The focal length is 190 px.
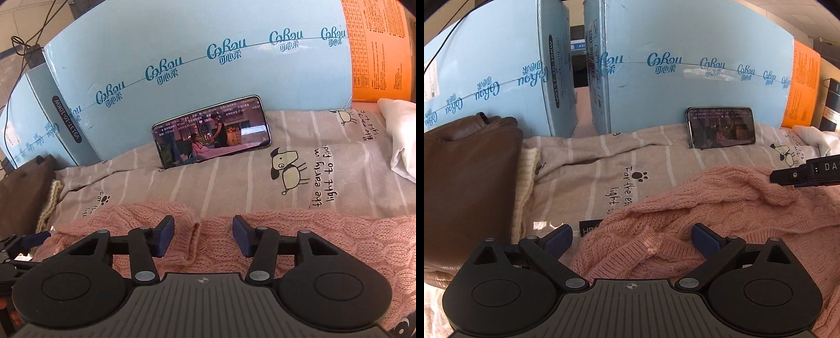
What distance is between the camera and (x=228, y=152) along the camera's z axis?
0.272 m

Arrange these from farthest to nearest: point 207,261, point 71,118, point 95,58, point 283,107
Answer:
1. point 71,118
2. point 283,107
3. point 95,58
4. point 207,261

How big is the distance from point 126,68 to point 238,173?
0.680 ft

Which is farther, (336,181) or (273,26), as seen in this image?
(273,26)

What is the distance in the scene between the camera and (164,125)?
27.8 cm

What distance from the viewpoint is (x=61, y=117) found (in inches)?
12.29

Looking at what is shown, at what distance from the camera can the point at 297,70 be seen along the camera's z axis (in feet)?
0.753

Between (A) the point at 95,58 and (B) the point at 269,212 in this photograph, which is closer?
(B) the point at 269,212

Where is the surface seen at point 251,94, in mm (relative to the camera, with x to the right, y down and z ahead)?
(72, -113, 255)

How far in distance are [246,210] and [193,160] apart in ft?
0.404

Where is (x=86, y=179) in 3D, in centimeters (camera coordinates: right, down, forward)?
(-20.5, 1.0, 30.4)

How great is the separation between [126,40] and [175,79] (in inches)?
3.60

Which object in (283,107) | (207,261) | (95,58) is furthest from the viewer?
(283,107)

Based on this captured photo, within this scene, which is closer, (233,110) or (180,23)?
(180,23)

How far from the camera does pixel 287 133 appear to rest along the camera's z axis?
0.251 m

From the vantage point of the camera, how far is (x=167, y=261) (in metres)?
0.147

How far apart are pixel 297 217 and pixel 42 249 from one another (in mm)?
320

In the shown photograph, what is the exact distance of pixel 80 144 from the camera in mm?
362

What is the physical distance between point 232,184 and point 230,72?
15.1cm

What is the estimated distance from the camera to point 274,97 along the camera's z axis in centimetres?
25.6

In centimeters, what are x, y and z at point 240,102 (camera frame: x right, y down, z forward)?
(5.5, -9.9, 25.7)

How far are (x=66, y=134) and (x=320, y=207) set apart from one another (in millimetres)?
441

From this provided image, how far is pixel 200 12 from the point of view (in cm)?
18.5
